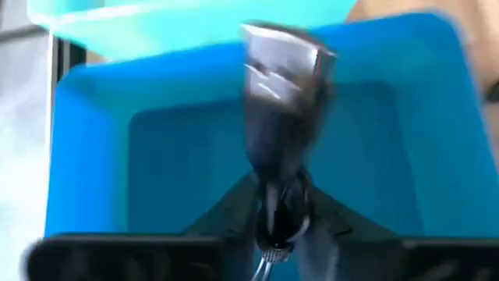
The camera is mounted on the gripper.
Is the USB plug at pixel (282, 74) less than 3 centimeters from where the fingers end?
No.
